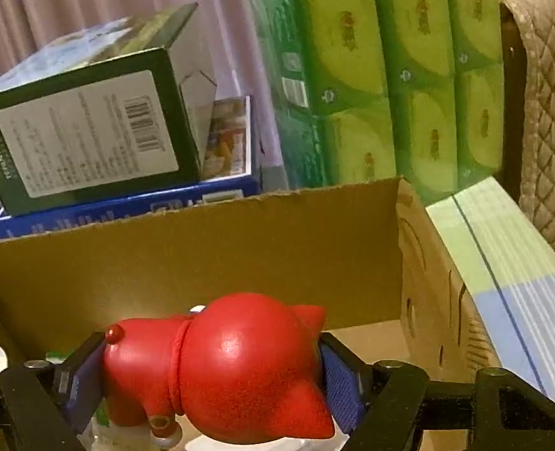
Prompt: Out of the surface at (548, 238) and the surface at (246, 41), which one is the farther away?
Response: Farther: the surface at (246, 41)

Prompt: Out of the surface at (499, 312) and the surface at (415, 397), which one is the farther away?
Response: Farther: the surface at (499, 312)

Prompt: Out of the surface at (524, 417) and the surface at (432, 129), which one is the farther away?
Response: Farther: the surface at (432, 129)

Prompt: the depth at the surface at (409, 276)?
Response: About 311 millimetres.

